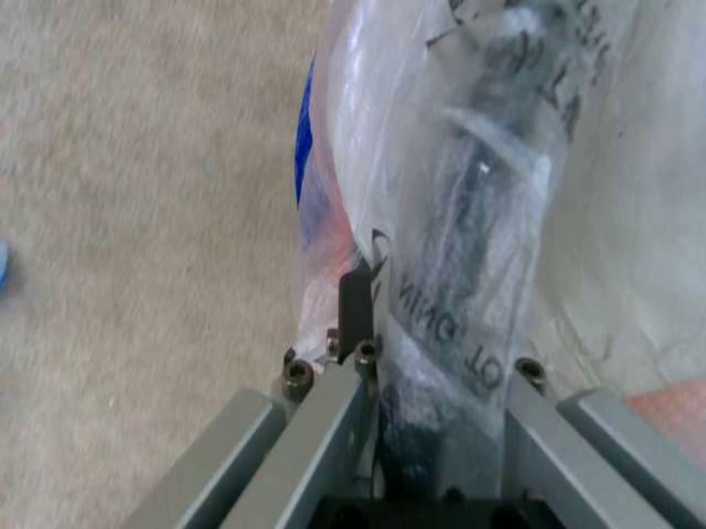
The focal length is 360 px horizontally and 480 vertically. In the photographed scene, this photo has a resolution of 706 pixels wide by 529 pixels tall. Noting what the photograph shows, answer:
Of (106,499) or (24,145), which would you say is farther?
(106,499)

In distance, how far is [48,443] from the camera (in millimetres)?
356

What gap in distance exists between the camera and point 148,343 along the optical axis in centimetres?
37.0

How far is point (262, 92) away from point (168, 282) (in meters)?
0.180

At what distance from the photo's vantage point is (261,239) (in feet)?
1.287

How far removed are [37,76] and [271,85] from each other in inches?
8.46

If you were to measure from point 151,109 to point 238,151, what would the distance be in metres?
0.088

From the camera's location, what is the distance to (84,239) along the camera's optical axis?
0.350 metres

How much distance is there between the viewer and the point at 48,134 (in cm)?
33.8

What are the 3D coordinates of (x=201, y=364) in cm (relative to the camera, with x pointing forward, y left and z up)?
(38.4, 16.2, -8.1)

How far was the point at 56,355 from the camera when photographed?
35.1 cm

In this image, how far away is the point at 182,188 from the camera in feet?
1.210

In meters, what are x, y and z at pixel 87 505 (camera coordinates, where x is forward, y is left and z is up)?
(0.367, 0.273, -0.187)

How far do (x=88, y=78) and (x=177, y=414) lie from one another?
266 millimetres

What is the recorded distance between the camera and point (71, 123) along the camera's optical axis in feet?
1.122

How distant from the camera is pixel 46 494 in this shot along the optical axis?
1.178 feet

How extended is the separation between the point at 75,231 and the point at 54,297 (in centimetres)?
5.3

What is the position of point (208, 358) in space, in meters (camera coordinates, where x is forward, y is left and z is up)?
(0.386, 0.154, -0.077)

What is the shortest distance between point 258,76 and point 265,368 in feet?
0.785
